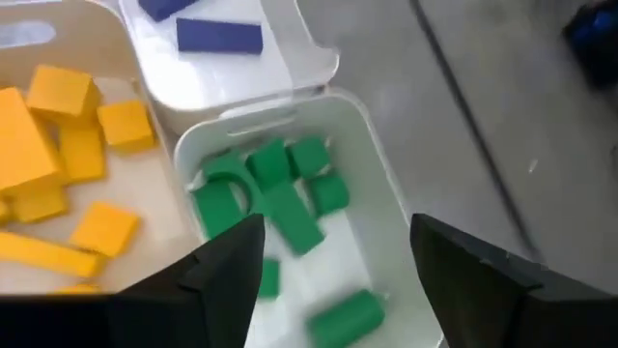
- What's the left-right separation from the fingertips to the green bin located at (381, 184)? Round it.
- 0.04 meters right
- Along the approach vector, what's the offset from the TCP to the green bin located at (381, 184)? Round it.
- ~0.13 meters
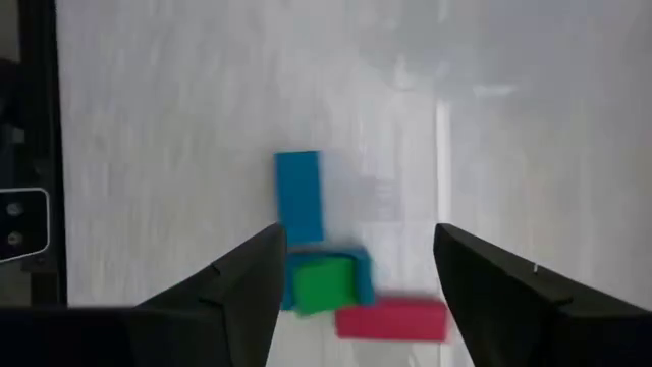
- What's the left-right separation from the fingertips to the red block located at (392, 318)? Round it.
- 0.03 meters right
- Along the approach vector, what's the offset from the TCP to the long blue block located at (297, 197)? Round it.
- ~0.10 meters
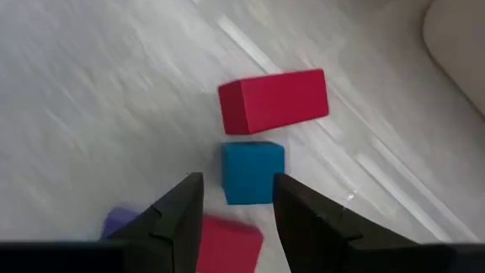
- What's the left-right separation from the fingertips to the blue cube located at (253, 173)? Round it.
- 0.01 meters right
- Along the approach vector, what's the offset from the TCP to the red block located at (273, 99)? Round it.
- ~0.05 meters
